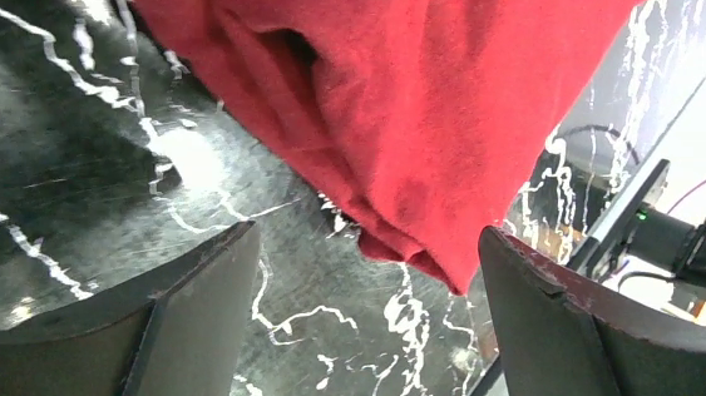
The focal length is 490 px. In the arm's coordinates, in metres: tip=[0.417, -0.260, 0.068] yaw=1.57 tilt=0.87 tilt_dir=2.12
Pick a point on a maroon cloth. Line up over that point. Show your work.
Maroon cloth: at (399, 23)
Where the gripper would land: (268, 177)
Offset right in the image ≈ 0.020 m
Offset up in the image ≈ 0.059 m
Image right, in the arm's axes = (cos(yaw), sin(yaw)) = (cos(1.57), sin(1.57)) = (0.001, 1.000)
Image up, in the arm's axes = (-sin(yaw), cos(yaw)) = (-1.000, 0.001)
Move = offset right × image right + offset up × image up = 0.020 × (0.001, 1.000) + 0.059 × (-1.000, 0.001) = (-0.059, 0.020) m
New position = tip + move = (0.417, -0.260) + (-0.059, 0.020) = (0.358, -0.240) m
Distance to move = √((-0.059)² + 0.020²) = 0.062 m
Lined up already (within 0.02 m)? 0.062 ≥ 0.02, so no
